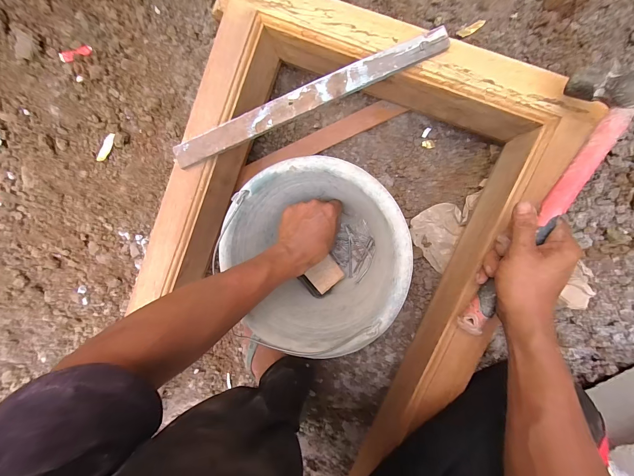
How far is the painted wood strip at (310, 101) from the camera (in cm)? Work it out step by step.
Edges: (174, 159), (449, 35)
Actual size ≈ 40.0 cm
Size in the image = sqrt((449 - 174)^2 + (159 - 35)^2) = 302 px
Focal length ≈ 290 px
Depth = focal length * actual size / size in the image = 290 * 40.0 / 302 = 38.4 cm
